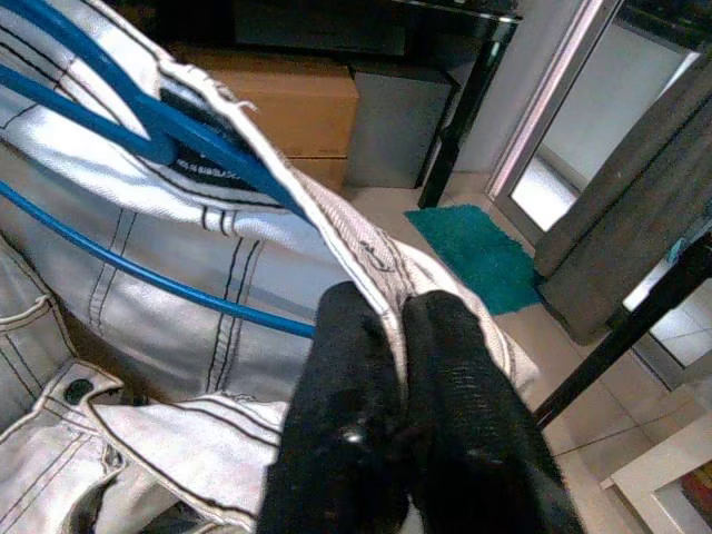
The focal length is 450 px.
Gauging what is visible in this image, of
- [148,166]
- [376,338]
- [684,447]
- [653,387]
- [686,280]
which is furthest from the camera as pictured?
[653,387]

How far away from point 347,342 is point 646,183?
1.144m

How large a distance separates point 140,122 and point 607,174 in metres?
1.186

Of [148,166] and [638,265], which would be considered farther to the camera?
[638,265]

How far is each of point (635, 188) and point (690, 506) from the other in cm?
66.1

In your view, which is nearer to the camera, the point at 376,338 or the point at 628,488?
the point at 376,338

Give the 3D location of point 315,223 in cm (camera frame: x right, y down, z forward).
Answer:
(-0.8, -0.7, 8.2)

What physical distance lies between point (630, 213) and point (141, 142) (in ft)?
3.748

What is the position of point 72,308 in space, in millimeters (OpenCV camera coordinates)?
(-127, 22, 197)

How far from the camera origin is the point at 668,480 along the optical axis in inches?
33.31

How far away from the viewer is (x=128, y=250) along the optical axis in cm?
16.4

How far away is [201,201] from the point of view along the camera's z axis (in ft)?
0.368

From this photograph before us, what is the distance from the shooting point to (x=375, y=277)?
0.266ft

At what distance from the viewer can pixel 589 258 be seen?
112.6cm

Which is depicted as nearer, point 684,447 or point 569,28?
point 684,447

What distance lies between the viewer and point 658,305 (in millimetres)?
449

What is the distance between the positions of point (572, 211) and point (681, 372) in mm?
483

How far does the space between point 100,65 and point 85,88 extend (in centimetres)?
2.8

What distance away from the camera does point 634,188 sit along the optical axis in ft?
3.345

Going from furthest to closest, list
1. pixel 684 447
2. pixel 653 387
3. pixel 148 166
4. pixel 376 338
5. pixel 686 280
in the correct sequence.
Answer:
pixel 653 387 > pixel 684 447 > pixel 686 280 > pixel 148 166 > pixel 376 338

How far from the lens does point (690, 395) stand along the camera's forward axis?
1066mm

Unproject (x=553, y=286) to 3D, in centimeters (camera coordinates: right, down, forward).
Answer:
(54.1, 7.5, 123.9)

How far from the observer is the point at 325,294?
8.9 cm
